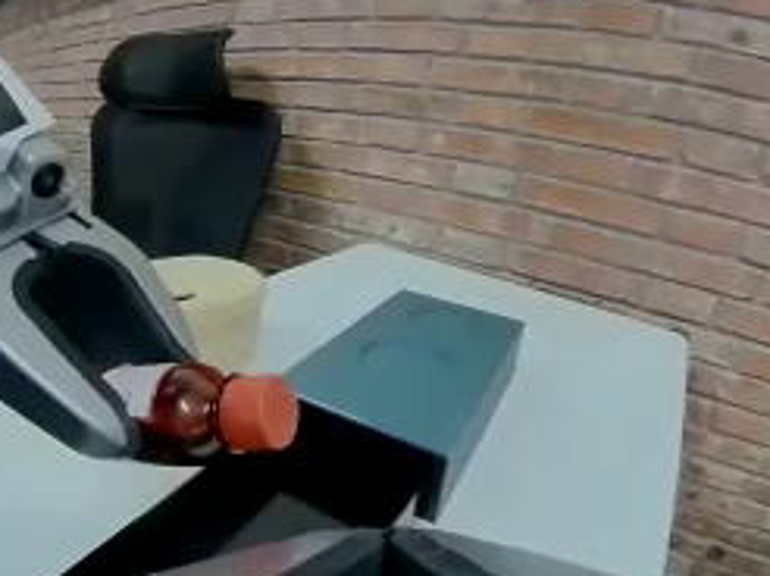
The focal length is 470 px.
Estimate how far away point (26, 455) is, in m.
0.338
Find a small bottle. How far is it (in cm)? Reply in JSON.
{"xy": [189, 408], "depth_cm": 17.8}
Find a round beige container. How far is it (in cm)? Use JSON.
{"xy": [217, 292], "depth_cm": 47.7}
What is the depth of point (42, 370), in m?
0.155
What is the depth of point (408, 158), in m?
0.864
